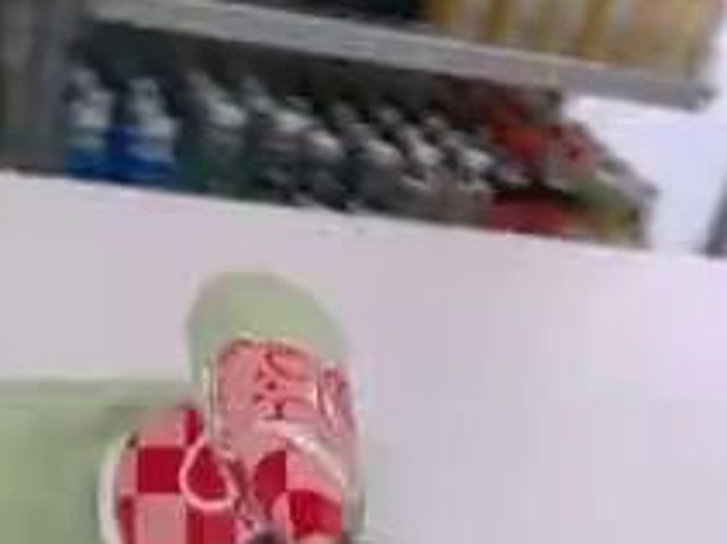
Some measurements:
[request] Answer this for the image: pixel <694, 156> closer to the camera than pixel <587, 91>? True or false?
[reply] false
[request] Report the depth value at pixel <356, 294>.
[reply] 0.54 m
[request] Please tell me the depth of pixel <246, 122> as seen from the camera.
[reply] 1.41 m
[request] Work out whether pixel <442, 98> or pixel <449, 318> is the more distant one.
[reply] pixel <442, 98>
